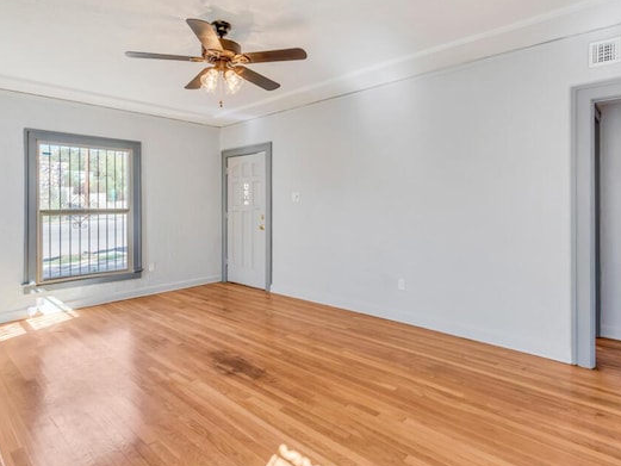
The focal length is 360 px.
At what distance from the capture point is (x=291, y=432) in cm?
214

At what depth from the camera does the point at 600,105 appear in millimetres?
3689

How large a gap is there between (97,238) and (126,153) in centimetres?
131

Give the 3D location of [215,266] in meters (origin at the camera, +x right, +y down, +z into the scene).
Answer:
(-1.68, 0.58, 6.23)

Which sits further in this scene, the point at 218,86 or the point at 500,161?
the point at 218,86

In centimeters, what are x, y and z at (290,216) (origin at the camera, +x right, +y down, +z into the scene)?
(-31, -25, 528)

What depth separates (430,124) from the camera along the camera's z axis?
12.8ft

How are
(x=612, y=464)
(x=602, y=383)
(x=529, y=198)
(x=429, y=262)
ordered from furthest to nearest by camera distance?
1. (x=429, y=262)
2. (x=529, y=198)
3. (x=602, y=383)
4. (x=612, y=464)

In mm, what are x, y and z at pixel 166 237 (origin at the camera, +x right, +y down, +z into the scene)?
(-2279, 74, 5538)

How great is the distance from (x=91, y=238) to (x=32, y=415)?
10.3 feet

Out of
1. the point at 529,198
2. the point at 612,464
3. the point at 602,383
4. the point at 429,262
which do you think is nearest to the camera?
the point at 612,464

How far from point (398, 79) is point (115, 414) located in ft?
13.2

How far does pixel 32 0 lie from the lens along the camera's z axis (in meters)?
2.35

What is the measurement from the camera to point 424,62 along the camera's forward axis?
3609mm

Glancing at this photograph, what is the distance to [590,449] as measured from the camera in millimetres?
2073

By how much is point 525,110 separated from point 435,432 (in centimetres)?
280

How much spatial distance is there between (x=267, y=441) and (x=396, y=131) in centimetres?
336

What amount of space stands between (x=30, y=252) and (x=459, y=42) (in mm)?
5138

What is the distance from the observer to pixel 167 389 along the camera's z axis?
2.58m

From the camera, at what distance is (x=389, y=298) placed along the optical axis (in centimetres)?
430

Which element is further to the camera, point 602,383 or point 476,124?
point 476,124

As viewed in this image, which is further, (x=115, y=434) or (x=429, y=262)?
(x=429, y=262)

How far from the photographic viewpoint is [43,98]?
4.23m
